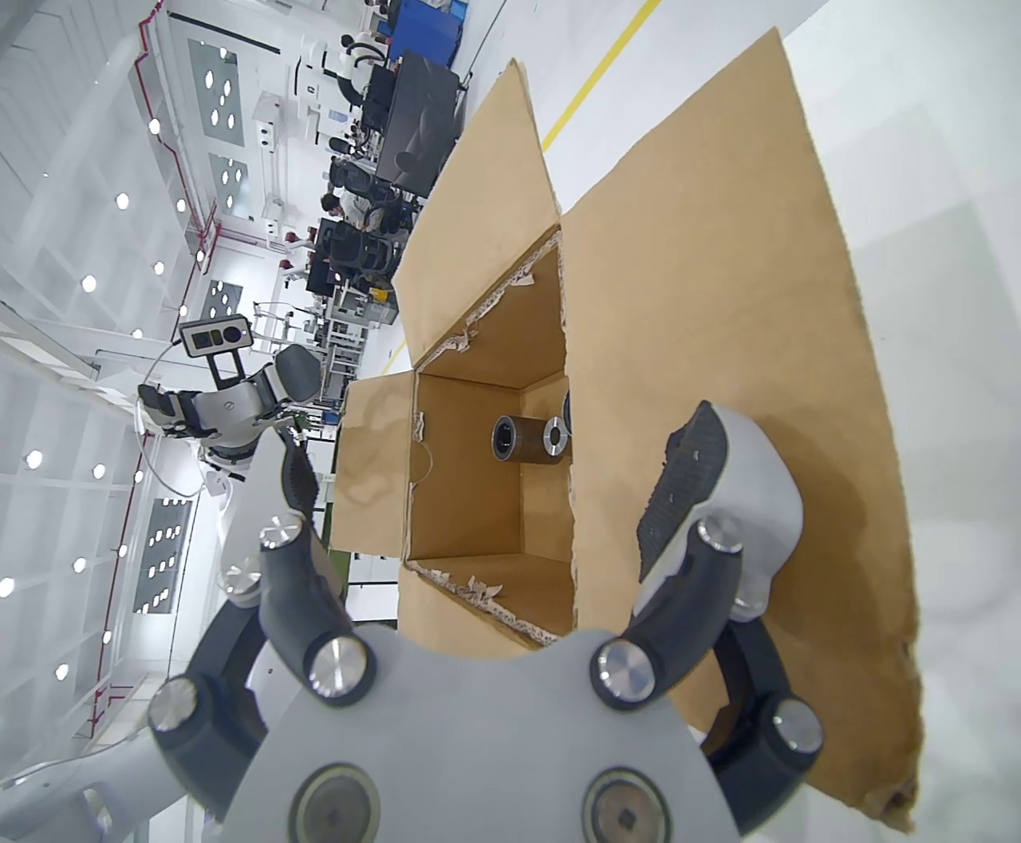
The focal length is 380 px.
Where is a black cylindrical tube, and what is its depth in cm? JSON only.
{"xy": [515, 434], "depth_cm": 44.0}
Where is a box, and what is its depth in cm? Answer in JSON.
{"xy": [714, 223], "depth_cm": 12.0}
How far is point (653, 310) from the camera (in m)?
0.15
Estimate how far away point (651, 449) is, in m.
0.14
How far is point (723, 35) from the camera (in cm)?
100.3
